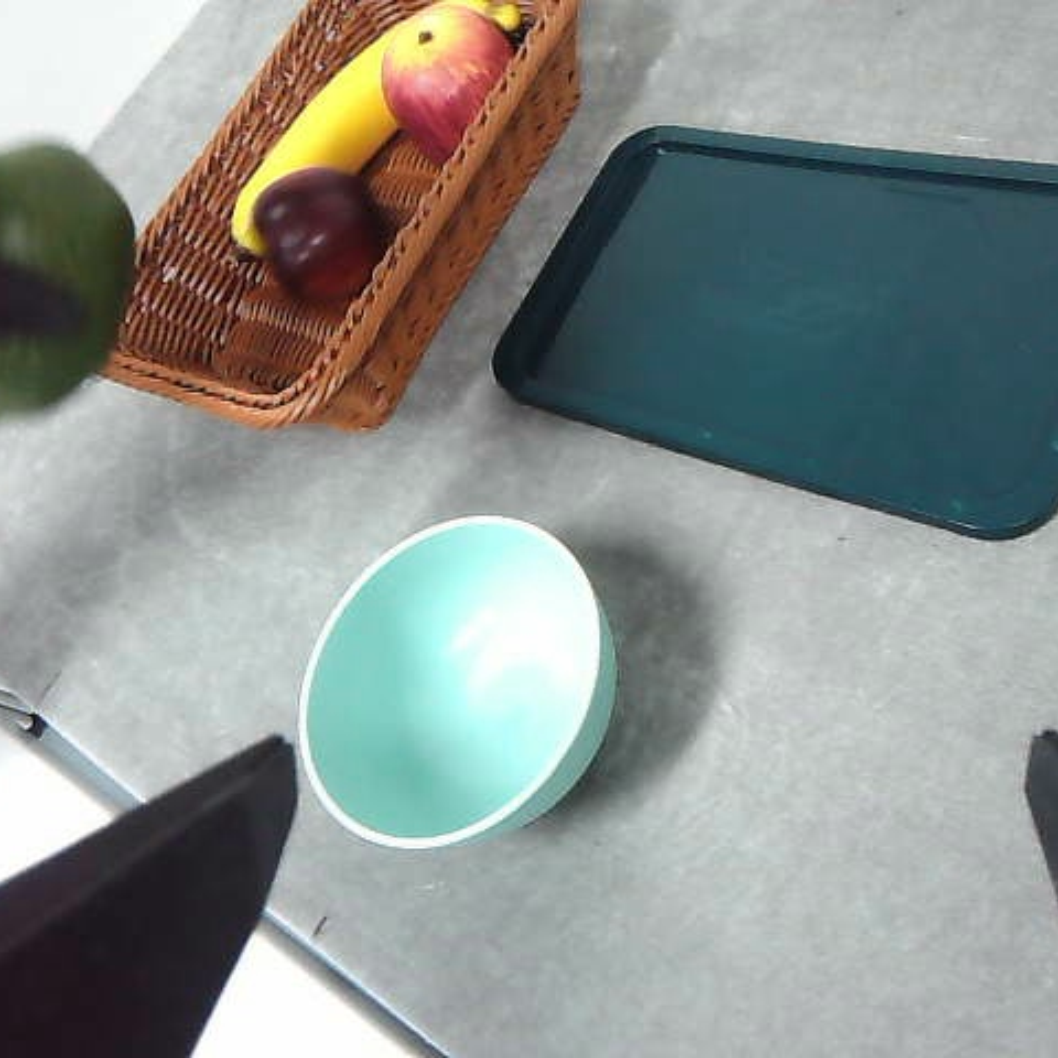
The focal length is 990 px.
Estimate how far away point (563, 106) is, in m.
0.53
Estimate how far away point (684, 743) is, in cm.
36.4
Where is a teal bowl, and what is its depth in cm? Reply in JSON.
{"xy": [459, 673], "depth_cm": 40.2}
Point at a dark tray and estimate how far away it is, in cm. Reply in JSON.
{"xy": [876, 329], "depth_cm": 40.6}
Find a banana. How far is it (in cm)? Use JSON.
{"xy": [347, 122], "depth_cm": 53.0}
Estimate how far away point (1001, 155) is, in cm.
42.4
